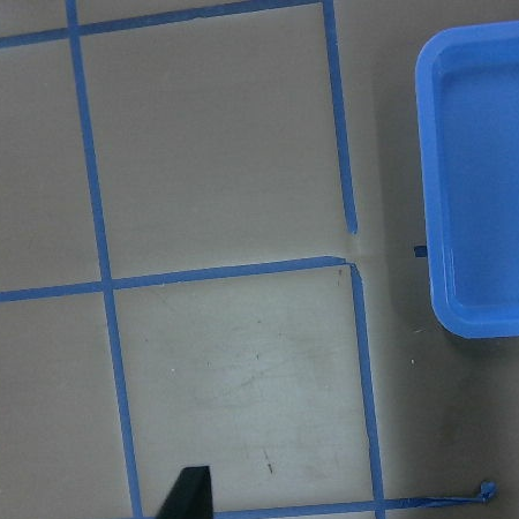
Give the sideways, vertical and forward/back distances from the fingertips to the tray at x=483, y=265. I need it in centimeters. Digits only. Count right and up and forward as positive.
Answer: +12.1, +3.2, +33.9
